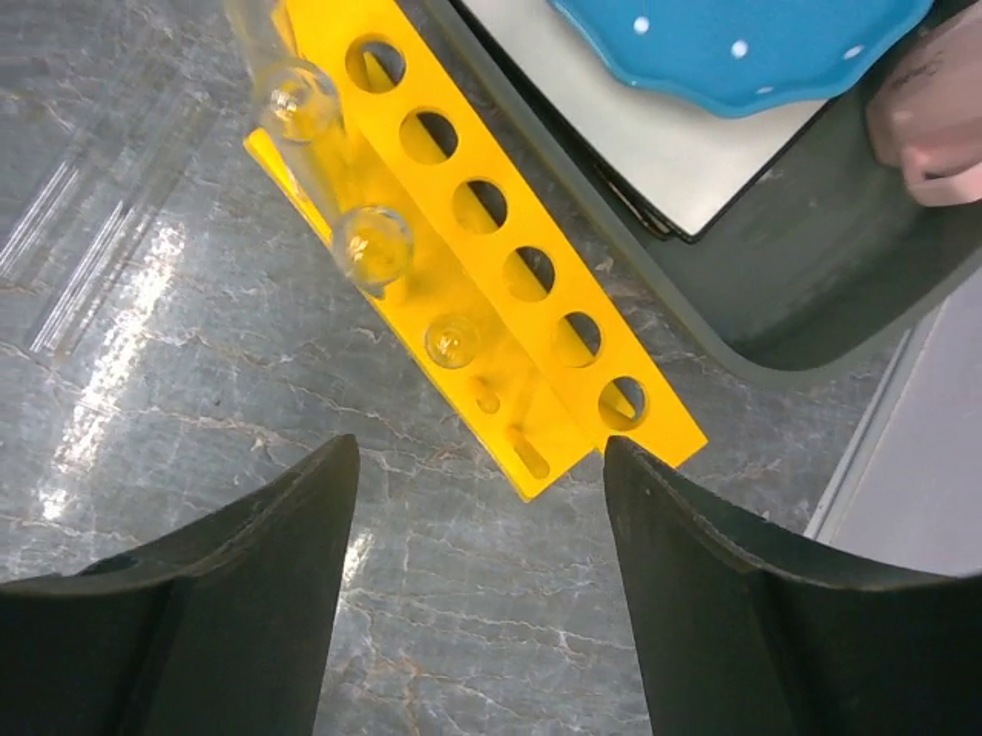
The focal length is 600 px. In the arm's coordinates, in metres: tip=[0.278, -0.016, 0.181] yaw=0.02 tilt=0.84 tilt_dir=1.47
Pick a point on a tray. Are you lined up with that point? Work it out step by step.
Tray: at (823, 261)
Where the gripper would land if lowered vertically: (438, 396)
Error right in the picture ≈ 0.220 m
Error up in the picture ≈ 0.076 m
Picture right, in the arm's axes = (cos(yaw), sin(yaw)) = (cos(0.02), sin(0.02)) = (1.000, 0.020)
Picture up, in the arm's axes = (-sin(yaw), cos(yaw)) = (-0.020, 1.000)
Move = error right × picture right + error up × picture up = 0.220 × (1.000, 0.020) + 0.076 × (-0.020, 1.000) = (0.218, 0.080) m
Target = tip + move = (0.278, -0.016) + (0.218, 0.080) = (0.496, 0.064) m
Length of the move = √(0.218² + 0.080²) = 0.232 m
Lined up (within 0.02 m)? 0.232 ≥ 0.02, so no
